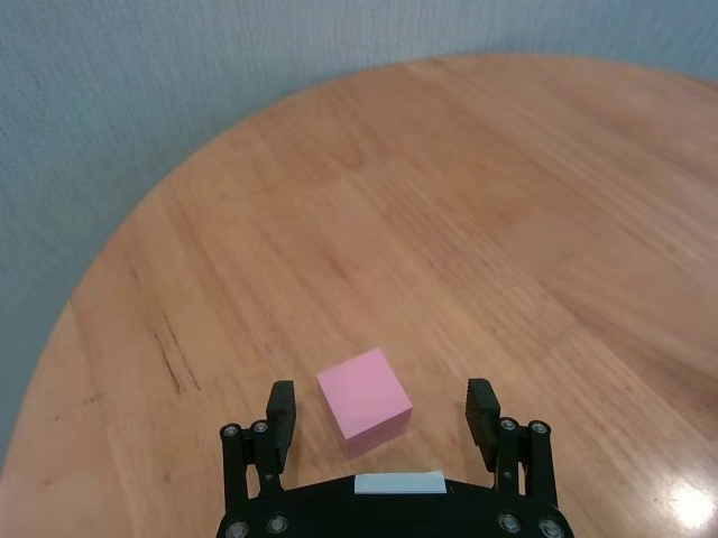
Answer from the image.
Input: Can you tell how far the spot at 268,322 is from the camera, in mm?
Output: The range from the camera to the spot at 268,322 is 231 mm.
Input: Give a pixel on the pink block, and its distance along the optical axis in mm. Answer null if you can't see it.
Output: 362,398, 175 mm
